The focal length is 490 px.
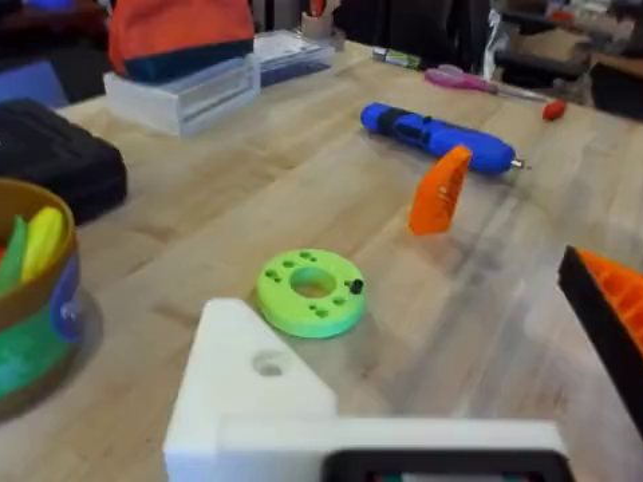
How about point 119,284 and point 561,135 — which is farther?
point 561,135

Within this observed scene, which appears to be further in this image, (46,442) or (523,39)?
(523,39)

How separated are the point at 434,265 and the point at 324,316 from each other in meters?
0.137

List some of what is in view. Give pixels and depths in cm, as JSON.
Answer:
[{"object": "screwdriver", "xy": [436, 134], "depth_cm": 60.4}]

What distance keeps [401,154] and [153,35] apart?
12.99 inches

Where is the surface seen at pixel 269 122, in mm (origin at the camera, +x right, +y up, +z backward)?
(-70, 160, -664)

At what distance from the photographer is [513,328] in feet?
1.304

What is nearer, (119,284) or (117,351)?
(117,351)

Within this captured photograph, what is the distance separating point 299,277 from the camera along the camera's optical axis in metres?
0.404

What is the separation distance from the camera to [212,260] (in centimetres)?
43.0

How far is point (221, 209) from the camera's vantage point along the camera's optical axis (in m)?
0.493

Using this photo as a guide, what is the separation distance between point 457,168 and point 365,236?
109 mm

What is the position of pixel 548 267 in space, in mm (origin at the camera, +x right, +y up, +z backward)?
(221, -25, -468)

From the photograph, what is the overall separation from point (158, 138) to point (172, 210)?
0.523 ft

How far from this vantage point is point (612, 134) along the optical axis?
29.45 inches

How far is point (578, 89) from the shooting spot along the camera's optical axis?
4.710 ft

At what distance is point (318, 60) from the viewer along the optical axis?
83.4 cm

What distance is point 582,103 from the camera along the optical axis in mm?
1394
